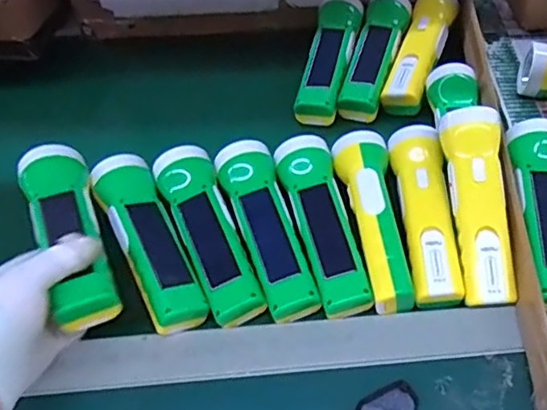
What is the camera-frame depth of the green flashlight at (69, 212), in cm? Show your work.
Edge pixels: (44, 144), (90, 327)
Real size across the line of sight ≈ 14.9 cm
Apparent size = √((90 - 44)² + (327 - 144)²) = 189 px
Focal length ≈ 580 px
Distance = focal length · real size / apparent size = 580 · 14.9 / 189 = 45.7 cm
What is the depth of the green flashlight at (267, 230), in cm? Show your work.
Edge pixels: (234, 142), (296, 320)
Real size across the line of sight ≈ 16.5 cm
Apparent size = √((296 - 234)² + (320 - 142)²) = 188 px
Distance = focal length · real size / apparent size = 580 · 16.5 / 188 = 50.9 cm
